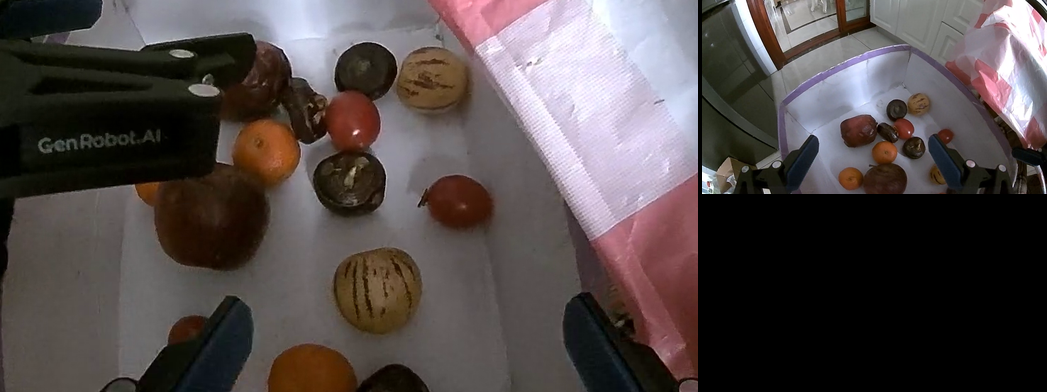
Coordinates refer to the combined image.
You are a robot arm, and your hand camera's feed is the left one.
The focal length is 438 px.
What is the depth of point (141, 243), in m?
0.249
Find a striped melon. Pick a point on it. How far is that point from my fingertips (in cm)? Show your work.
Where the fingertips would meet: pixel (411, 305), depth: about 12.9 cm
Striped melon: pixel (377, 288), depth: about 22.5 cm
Ahead = object depth - fingertip depth = 22.5 - 12.9 = 9.6 cm
Right of the fingertips: about -1.7 cm
Down from the fingertips: about 1.7 cm
Distance = sqrt(ahead^2 + right^2 + down^2) = sqrt(9.6^2 + (-1.7)^2 + 1.7^2) = 9.9 cm
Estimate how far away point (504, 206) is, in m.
0.236
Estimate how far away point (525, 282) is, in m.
0.211
